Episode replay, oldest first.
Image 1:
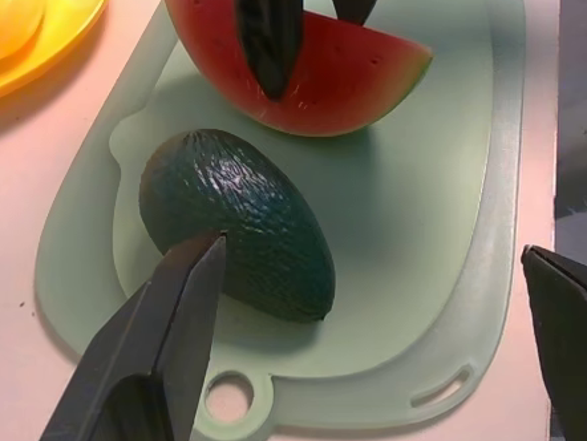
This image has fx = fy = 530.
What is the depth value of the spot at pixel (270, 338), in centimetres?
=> 20.4
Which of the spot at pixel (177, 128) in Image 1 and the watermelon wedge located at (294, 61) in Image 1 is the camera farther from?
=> spot at pixel (177, 128) in Image 1
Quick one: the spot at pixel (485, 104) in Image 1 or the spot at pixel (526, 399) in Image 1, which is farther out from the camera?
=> spot at pixel (485, 104) in Image 1
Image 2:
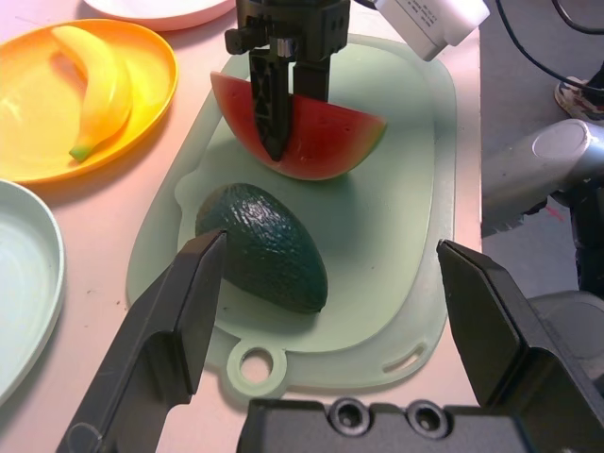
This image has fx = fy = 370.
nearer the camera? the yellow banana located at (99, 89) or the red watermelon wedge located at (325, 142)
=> red watermelon wedge
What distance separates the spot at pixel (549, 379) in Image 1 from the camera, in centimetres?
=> 10.5
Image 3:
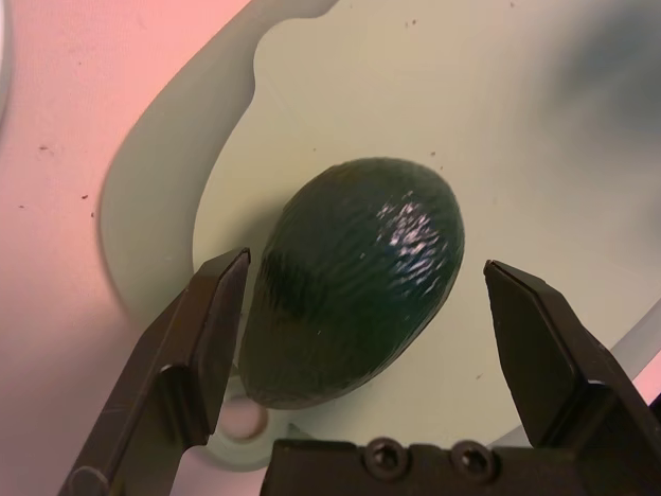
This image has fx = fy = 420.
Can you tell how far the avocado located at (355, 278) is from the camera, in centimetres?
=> 11.2
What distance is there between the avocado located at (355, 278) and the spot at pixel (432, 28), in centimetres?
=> 13.0
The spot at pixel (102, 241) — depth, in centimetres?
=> 18.0
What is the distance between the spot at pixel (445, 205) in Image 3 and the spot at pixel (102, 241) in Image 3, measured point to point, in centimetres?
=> 14.5
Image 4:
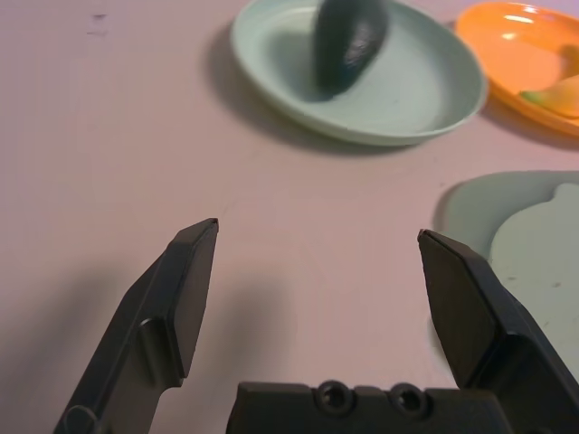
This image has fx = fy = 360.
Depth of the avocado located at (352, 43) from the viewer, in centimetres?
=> 24.8
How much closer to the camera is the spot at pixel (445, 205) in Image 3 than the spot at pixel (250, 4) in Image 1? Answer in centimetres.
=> 6.4
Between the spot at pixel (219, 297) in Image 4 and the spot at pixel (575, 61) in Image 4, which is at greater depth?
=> spot at pixel (575, 61) in Image 4
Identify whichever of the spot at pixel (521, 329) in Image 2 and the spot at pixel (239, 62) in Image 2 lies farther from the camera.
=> spot at pixel (239, 62) in Image 2
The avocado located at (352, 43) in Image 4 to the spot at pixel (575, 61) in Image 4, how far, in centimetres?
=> 25.6
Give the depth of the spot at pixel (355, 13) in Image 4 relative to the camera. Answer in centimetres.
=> 25.0
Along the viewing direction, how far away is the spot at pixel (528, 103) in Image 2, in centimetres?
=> 122.2
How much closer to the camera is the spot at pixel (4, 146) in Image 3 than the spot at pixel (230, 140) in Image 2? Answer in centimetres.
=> 12.1
